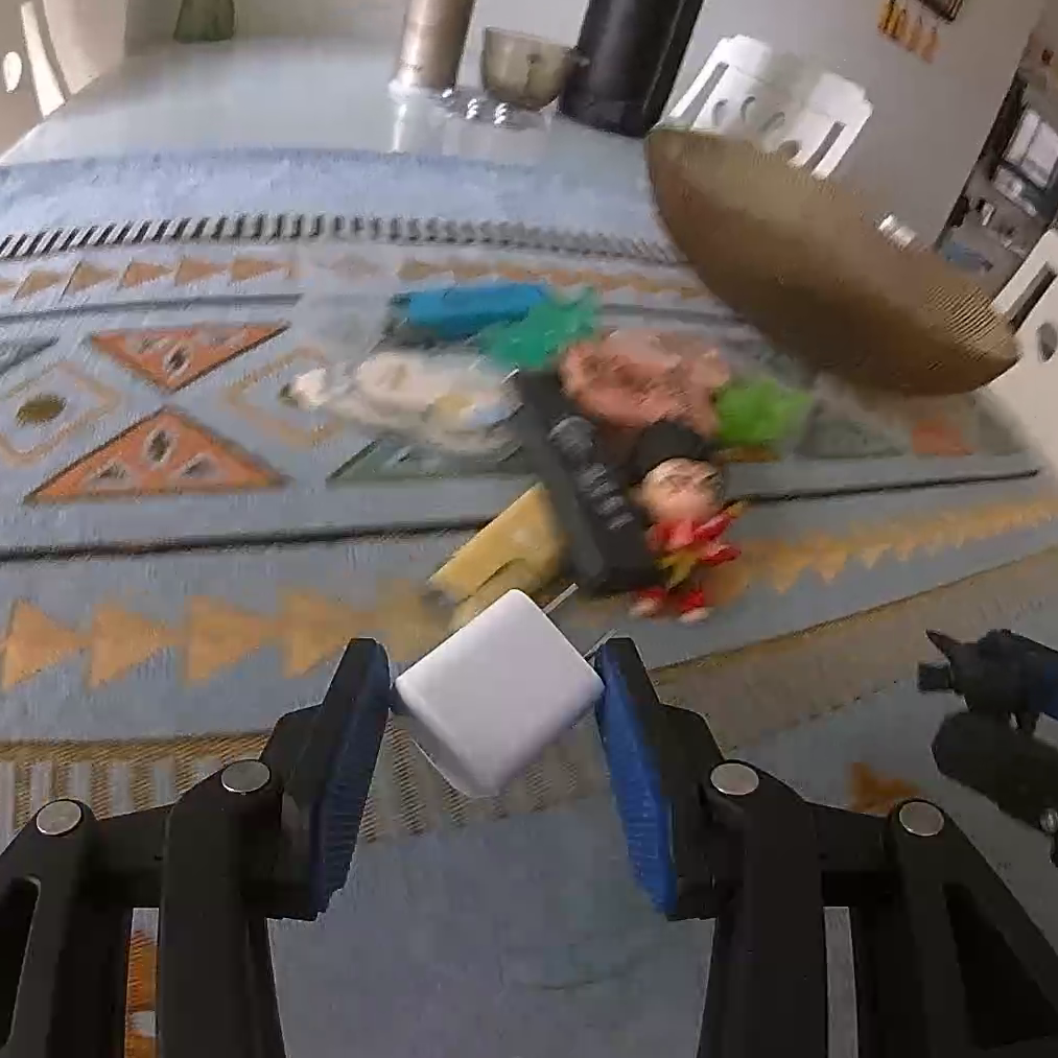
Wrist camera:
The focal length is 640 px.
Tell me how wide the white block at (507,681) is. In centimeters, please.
Roughly 3 cm.
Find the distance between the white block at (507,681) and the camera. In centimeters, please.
Roughly 10 cm.
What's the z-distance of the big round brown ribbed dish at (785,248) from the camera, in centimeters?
Roughly 24 cm.
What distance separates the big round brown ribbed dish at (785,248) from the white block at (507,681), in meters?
Roughly 0.23 m.
